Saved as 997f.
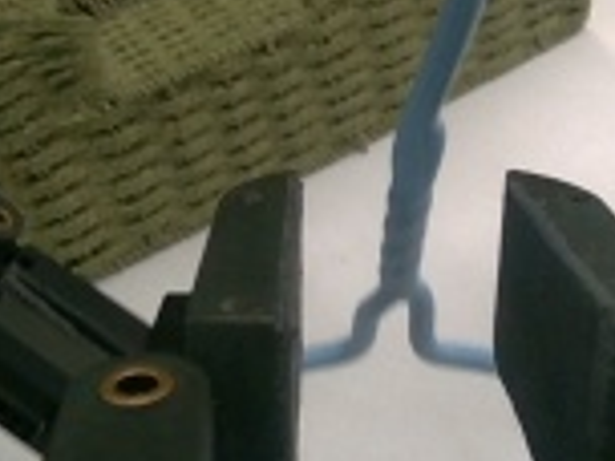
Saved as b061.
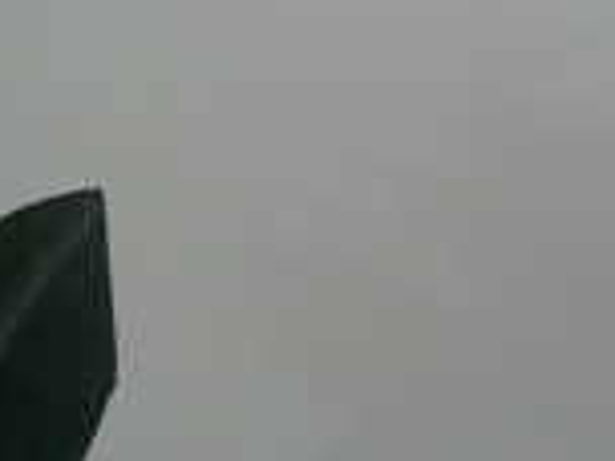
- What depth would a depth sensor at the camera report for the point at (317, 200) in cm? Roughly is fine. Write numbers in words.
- Twenty-eight centimetres.
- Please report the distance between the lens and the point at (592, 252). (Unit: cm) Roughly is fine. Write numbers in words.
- Twenty-five centimetres.
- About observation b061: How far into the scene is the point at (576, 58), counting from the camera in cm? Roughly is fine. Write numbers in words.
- Twenty-nine centimetres.
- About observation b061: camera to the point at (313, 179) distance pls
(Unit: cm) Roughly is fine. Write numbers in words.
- Twenty-eight centimetres.
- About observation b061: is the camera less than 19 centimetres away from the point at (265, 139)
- Nope.
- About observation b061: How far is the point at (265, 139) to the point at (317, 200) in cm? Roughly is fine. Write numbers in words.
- Three centimetres.
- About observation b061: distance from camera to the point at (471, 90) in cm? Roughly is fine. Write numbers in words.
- Twenty-nine centimetres.
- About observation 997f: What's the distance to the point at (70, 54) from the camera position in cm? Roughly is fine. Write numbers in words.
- Twenty-nine centimetres.
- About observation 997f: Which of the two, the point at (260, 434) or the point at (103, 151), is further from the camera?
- The point at (103, 151).
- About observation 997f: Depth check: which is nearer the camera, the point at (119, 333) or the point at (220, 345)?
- The point at (220, 345).
